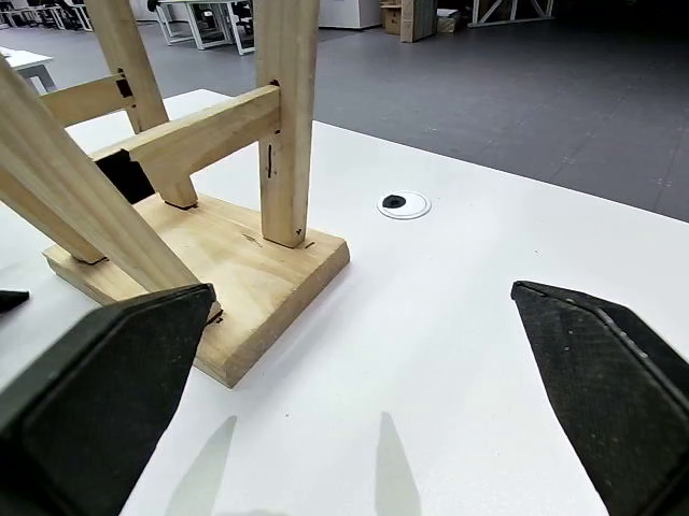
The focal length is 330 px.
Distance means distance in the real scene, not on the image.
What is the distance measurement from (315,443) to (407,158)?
37.0cm

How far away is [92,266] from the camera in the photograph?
280mm

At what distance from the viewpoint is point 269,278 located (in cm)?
24.9

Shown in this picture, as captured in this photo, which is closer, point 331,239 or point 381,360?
point 381,360

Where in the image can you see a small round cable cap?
[404, 205]

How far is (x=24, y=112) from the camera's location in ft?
0.386

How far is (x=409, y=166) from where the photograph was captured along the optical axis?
0.424 meters

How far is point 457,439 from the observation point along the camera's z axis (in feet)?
0.592

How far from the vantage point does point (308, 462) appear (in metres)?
0.178

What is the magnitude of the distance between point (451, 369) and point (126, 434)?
0.602ft

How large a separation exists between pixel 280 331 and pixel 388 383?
86 mm

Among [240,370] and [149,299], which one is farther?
[240,370]

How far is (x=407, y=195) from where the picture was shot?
373mm

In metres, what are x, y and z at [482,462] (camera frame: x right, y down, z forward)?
(0.067, 0.098, 0.171)

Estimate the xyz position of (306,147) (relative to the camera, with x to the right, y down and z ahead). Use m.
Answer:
(-0.034, -0.088, 0.226)

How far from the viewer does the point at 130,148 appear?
0.151 metres

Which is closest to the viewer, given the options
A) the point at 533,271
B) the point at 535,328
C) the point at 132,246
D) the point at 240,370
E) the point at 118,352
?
the point at 118,352

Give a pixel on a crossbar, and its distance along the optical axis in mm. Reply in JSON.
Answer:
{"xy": [205, 129], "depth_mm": 175}

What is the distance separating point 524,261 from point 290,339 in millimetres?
203
